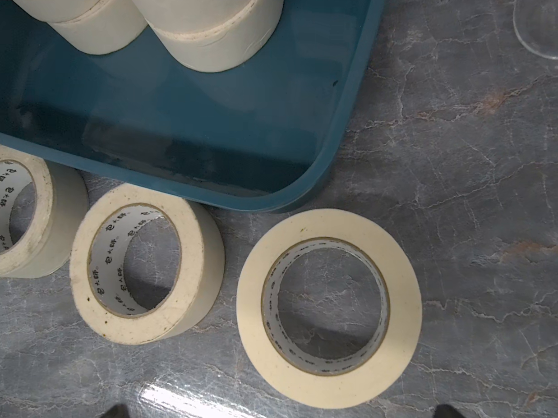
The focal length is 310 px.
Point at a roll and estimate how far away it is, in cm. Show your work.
Location: (327, 383)
Opposite edges: (237, 308), (421, 308)
Size in the image = 421 - 237 = 184 px
Real size ≈ 11.4 cm
Distance from the camera = focal length · real size / size in the image = 310 · 11.4 / 184 = 19.2 cm
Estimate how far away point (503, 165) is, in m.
0.208
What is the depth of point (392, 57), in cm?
23.5
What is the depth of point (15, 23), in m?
0.295
